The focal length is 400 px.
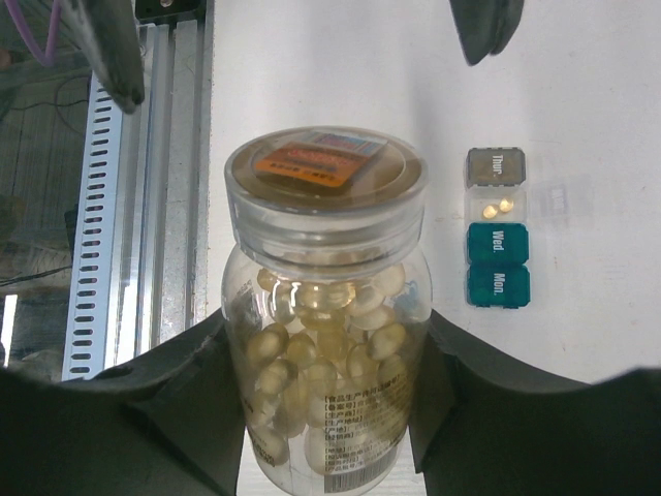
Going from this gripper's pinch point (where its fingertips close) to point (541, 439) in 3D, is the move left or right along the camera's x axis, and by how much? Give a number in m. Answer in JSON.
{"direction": "right", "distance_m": 0.029}

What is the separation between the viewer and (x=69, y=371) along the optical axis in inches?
13.08

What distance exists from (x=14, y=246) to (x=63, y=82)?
0.175 metres

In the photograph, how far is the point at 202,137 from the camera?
35.6 cm

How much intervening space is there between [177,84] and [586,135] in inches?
13.85

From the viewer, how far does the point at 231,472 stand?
109 millimetres

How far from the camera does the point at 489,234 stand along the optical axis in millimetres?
277

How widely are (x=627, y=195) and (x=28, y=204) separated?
1.698 ft

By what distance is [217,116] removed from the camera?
1.171ft

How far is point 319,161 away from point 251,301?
0.032 m

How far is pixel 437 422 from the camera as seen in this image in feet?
0.308

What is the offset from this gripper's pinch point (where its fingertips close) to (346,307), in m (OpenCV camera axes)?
(0.004, -0.007, -0.071)

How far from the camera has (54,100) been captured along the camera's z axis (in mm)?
412

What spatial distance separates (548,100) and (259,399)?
1.074 feet

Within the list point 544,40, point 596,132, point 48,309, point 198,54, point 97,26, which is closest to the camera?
point 97,26

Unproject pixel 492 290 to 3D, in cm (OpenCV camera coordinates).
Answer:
(10.7, 2.7, 26.9)

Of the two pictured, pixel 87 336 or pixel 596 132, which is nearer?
pixel 596 132

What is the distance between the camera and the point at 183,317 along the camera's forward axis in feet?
1.071

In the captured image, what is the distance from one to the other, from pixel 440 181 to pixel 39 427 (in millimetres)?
304

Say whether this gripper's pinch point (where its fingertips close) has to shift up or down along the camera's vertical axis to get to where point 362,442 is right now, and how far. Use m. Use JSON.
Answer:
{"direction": "down", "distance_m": 0.029}

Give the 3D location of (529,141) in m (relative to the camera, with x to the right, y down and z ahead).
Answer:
(0.153, -0.085, 0.309)

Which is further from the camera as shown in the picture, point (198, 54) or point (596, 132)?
point (198, 54)

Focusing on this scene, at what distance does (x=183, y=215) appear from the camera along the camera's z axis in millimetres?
344

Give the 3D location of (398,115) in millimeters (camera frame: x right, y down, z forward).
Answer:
(54, -112, 330)

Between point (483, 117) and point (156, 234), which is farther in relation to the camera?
point (156, 234)

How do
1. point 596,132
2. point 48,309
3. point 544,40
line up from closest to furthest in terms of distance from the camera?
point 596,132
point 544,40
point 48,309

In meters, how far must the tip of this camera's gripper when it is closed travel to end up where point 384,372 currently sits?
0.063
